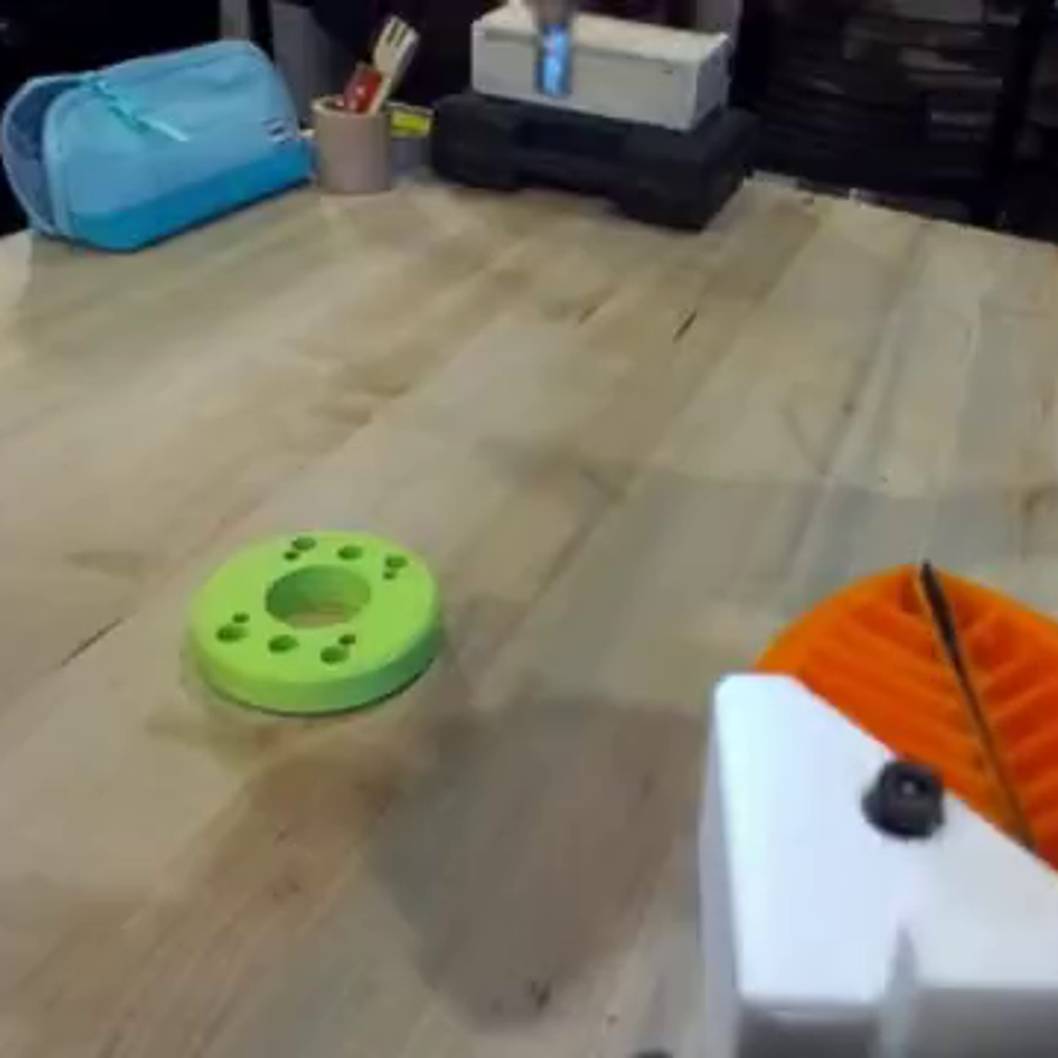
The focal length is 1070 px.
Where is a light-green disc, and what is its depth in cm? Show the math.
Pixel: (315, 633)
Opposite edges: (189, 623), (439, 623)
Apparent span = 439 - 189 = 250 px
Actual span: about 8.8 cm
Depth = focal length * actual span / apparent span = 1070 * 8.8 / 250 = 37.7 cm
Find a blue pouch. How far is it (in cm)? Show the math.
Pixel: (148, 145)
Opposite edges: (137, 58), (172, 234)
Apparent span = sqrt((172 - 137)^2 + (234 - 58)^2) = 179 px
Actual span: about 11.6 cm
Depth = focal length * actual span / apparent span = 1070 * 11.6 / 179 = 69.3 cm
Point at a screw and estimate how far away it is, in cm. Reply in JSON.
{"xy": [897, 821], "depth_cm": 11.2}
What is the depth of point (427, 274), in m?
0.716
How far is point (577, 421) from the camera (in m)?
0.575
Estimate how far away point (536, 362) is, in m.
0.628
